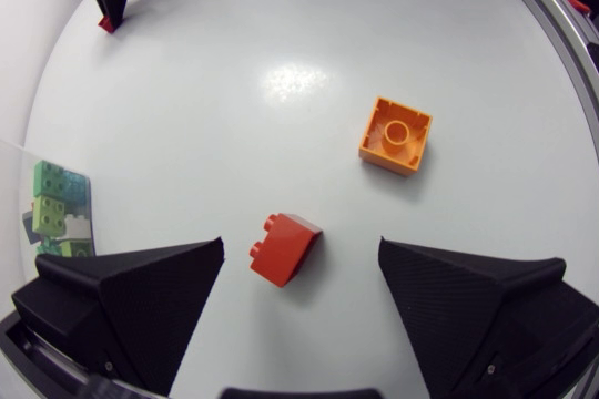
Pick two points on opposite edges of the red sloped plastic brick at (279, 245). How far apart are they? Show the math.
Actual span ≈ 2.1 cm
Edges: (264, 236), (302, 259)
Apparent span = √((302 − 264)² + (259 − 236)²) = 44 px
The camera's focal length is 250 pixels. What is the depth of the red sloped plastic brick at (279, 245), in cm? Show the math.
Distance from the camera = focal length × actual span ÷ apparent span = 250 × 2.1 ÷ 44 = 11.9 cm
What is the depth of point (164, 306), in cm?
6.3
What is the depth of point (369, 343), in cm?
12.5
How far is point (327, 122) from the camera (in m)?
0.15
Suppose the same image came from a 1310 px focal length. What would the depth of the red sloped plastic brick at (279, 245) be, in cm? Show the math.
Distance from the camera = focal length × actual span ÷ apparent span = 1310 × 2.1 ÷ 44 = 62.5 cm
